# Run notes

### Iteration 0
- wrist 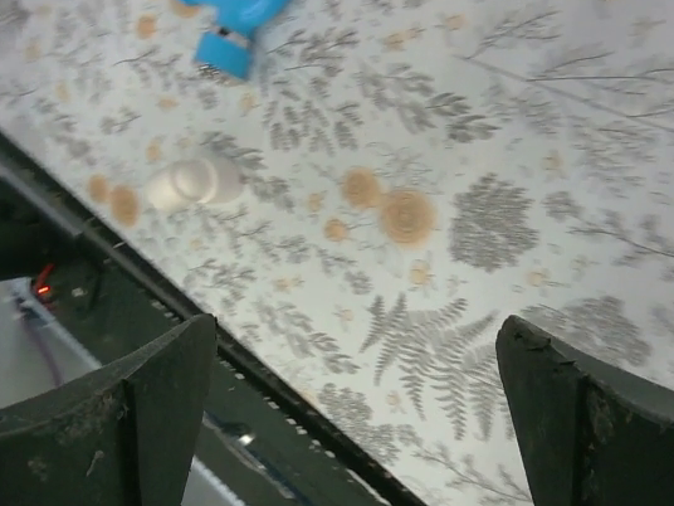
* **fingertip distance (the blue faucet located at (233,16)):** 300 mm

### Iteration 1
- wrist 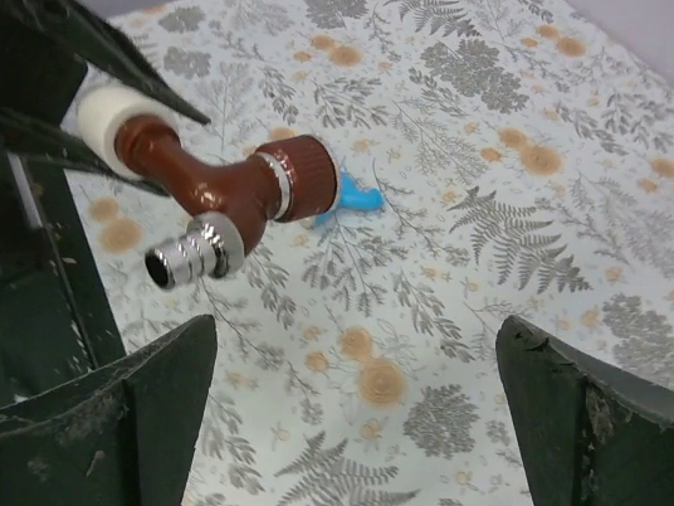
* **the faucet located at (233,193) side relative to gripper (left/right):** Left
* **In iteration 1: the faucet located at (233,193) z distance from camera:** 188 mm
